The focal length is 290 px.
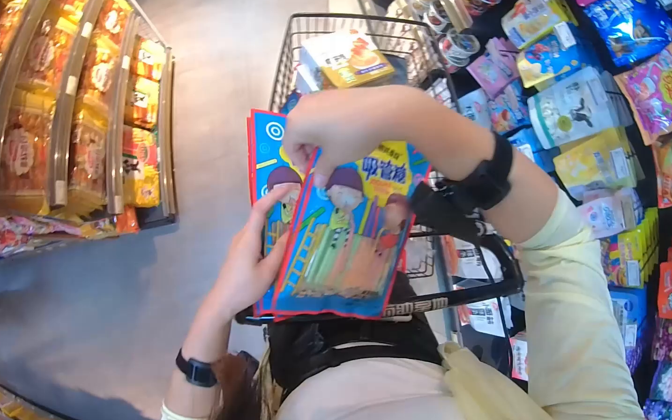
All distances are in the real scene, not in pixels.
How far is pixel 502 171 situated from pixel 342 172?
16.8cm

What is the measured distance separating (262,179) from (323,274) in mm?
134

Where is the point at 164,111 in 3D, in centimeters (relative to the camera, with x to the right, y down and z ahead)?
(-90.4, -50.7, 125.2)

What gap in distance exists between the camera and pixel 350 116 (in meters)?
0.211

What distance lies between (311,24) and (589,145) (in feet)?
3.467

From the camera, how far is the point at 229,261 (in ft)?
0.994

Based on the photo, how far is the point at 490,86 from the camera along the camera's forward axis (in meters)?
0.950

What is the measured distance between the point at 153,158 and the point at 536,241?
1.474 metres

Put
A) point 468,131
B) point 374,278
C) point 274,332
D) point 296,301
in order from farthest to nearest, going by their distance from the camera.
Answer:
point 274,332 → point 374,278 → point 296,301 → point 468,131

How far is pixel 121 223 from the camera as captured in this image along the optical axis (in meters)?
1.016

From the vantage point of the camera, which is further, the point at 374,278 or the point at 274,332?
the point at 274,332

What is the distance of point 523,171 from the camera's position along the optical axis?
7.71 inches

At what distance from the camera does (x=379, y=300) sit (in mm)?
383

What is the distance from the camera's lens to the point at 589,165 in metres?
0.530

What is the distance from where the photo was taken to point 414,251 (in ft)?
2.666

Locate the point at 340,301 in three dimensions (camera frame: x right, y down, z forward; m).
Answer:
(0.005, 0.115, 0.349)

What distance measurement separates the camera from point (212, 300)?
11.31 inches

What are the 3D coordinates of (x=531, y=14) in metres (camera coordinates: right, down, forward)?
(0.565, -0.568, 0.544)

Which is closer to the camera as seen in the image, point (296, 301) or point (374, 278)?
point (296, 301)

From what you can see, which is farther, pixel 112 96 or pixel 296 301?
pixel 112 96

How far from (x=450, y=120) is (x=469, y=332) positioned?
1388 millimetres

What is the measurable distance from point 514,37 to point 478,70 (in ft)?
0.901

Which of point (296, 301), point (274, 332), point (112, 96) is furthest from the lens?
point (112, 96)
